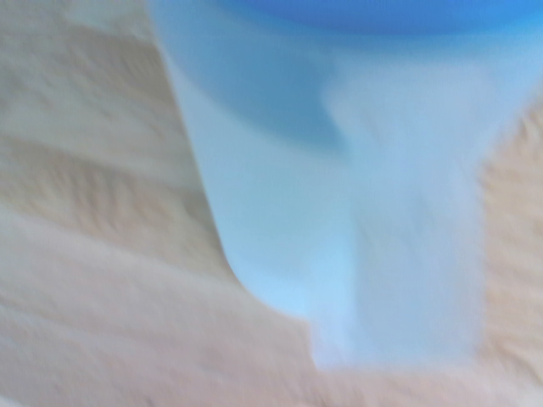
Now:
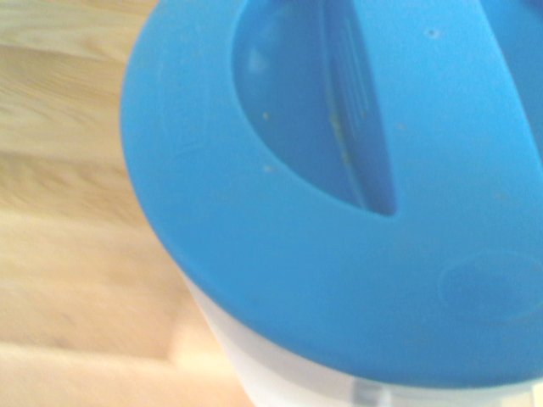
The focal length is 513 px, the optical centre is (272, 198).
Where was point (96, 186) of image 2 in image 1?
[202, 224]
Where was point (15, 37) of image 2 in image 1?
[137, 33]
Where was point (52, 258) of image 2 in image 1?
[136, 308]
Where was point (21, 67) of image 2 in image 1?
[138, 69]
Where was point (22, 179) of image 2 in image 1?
[118, 202]
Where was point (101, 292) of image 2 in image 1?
[188, 365]
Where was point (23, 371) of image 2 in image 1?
out of view
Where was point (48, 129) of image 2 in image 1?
[157, 146]
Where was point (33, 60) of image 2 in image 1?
[153, 63]
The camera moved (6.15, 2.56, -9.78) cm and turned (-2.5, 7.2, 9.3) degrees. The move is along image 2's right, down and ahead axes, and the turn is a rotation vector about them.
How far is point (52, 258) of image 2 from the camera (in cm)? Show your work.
In image 1: (136, 308)
Lens distortion: small
Without the rotation = (136, 308) rotated by (2.5, -7.2, -9.3) degrees = (85, 315)
Parallax in y = 315 - 258 = 57 px
Pixels from centre = 315 - 198 = 117 px
Depth = (focal length × move down - pixels from centre × move ahead) / parallax = (513 × 2.56 - 117 × (-9.78)) / 57 = (1313.28 - (-1144.26)) / 57 = 2457.54 / 57 = 43.1 cm
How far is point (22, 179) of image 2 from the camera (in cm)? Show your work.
In image 1: (118, 202)
Lens distortion: small
Without the rotation = (118, 202) rotated by (2.5, -7.2, -9.3) degrees = (46, 211)
Parallax in y = 211 - 179 = 32 px
Pixels from centre = 211 - 198 = 13 px
Depth = (focal length × move down - pixels from centre × move ahead) / parallax = (513 × 2.56 - 13 × (-9.78)) / 32 = (1313.28 - (-127.14)) / 32 = 1440.42 / 32 = 45.0 cm
